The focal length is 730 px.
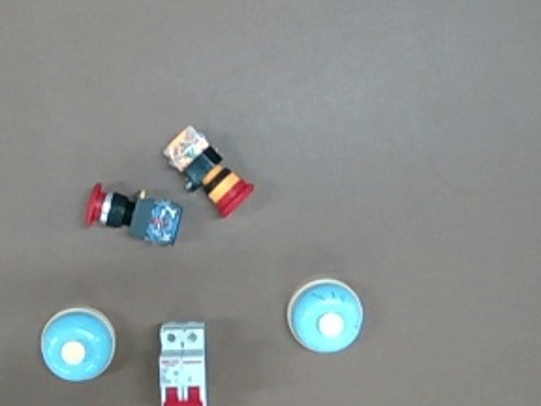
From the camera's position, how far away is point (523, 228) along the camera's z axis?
0.652m

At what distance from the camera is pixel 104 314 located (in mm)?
627

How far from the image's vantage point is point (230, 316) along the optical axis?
0.636 metres

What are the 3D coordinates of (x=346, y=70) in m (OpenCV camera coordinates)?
(0.064, -0.113, 0.633)

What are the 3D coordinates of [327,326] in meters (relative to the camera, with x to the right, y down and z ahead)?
(0.046, 0.101, 0.599)

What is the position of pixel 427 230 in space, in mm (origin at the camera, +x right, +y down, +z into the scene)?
(135, 24, 646)

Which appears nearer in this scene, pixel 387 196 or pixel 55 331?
pixel 55 331

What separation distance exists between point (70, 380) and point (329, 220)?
25.9cm

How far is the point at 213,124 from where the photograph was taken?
62.6 centimetres

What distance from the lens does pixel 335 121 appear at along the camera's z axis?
634mm

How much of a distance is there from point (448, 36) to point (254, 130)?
0.184 metres

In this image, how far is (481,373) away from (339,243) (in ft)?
0.566

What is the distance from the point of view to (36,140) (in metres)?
0.614

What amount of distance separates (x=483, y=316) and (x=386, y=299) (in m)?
0.088

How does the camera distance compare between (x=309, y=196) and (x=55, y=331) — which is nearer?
(x=55, y=331)

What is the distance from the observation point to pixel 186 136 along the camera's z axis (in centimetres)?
59.9

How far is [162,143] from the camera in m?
0.623

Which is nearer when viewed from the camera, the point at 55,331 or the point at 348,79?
the point at 55,331

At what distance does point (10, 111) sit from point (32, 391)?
0.247 meters

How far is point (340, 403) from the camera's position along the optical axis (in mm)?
648

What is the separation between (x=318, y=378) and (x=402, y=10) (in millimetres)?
327
